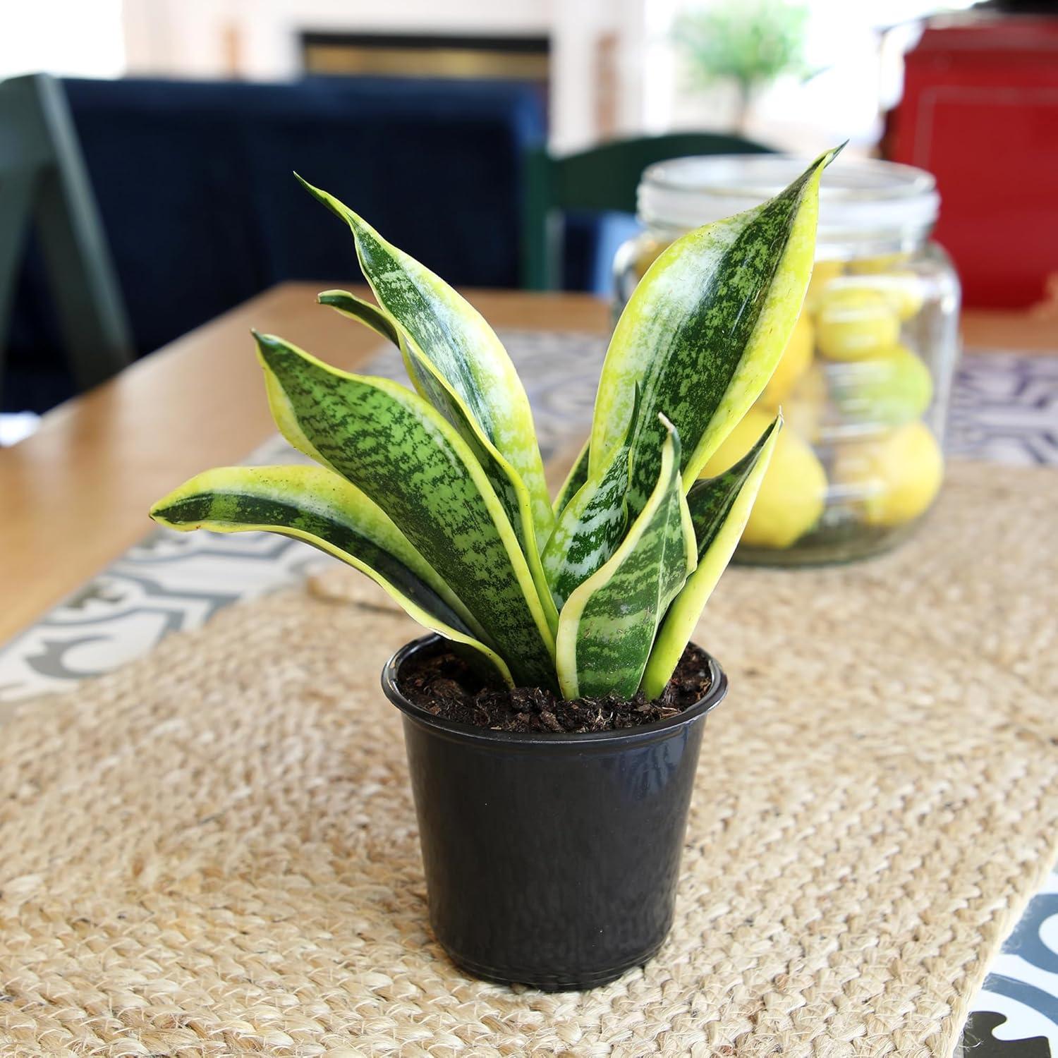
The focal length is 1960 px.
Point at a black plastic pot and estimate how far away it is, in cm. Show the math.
Position in the image: (550, 839)
Edges: (410, 772), (674, 896)
Size in the image = sqrt((674 - 410)**2 + (896 - 772)**2) = 292 px
Physical size ~ 10.8 cm
Distance = focal length * physical size / size in the image = 1960 * 10.8 / 292 = 72.5 cm
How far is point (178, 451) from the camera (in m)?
1.301
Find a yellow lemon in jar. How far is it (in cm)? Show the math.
Position in the image: (778, 484)
Edges: (746, 412), (799, 537)
Size in the image = sqrt((799 - 746)**2 + (537 - 412)**2) = 136 px
Physical size ~ 7.3 cm
Distance = focal length * physical size / size in the image = 1960 * 7.3 / 136 = 105.2 cm
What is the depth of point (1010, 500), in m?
1.225
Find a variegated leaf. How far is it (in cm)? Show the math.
Position in the image: (454, 355)
Edges: (298, 178), (552, 520)
Size in the image = sqrt((552 - 298)**2 + (520 - 178)**2) = 426 px
Physical size ~ 15.9 cm
Distance = focal length * physical size / size in the image = 1960 * 15.9 / 426 = 73.2 cm
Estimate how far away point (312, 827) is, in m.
0.842
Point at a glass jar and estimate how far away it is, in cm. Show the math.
Position in the image: (833, 351)
Edges: (788, 158), (877, 551)
Size in the image = sqrt((877 - 788)**2 + (551 - 158)**2) = 403 px
Physical size ~ 22.4 cm
Distance = focal length * physical size / size in the image = 1960 * 22.4 / 403 = 108.9 cm
